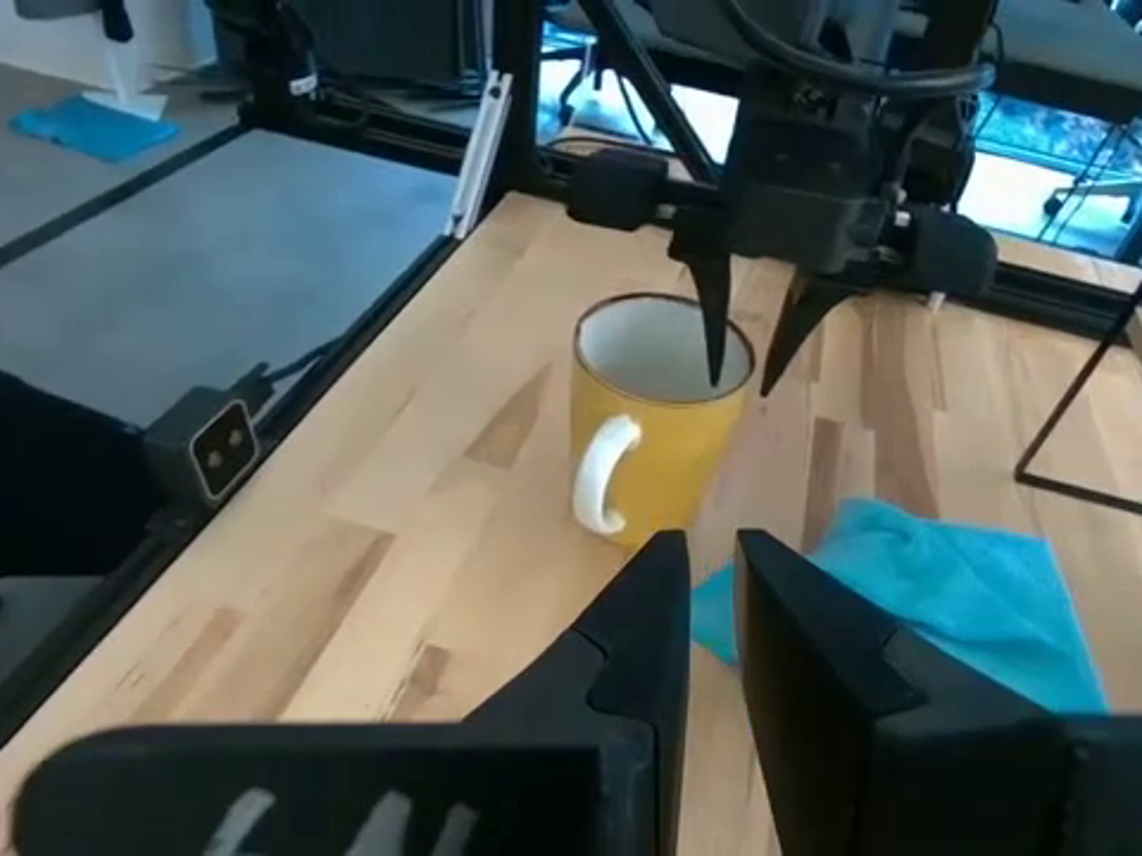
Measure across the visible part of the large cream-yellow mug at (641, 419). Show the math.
Actual size ≈ 8.1 cm
Opposite edges: (571, 412), (732, 430)
Size in the image = √((732 − 571)² + (430 − 412)²) = 162 px
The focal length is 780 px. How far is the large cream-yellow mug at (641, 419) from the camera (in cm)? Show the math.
Distance from the camera = focal length × actual size ÷ size in the image = 780 × 8.1 ÷ 162 = 39.0 cm
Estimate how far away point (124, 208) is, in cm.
227.1
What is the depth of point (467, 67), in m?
3.095
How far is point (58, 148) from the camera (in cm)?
248.4
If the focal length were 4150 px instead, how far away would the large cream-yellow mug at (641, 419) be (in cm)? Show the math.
Distance from the camera = focal length × actual size ÷ size in the image = 4150 × 8.1 ÷ 162 = 207.5 cm
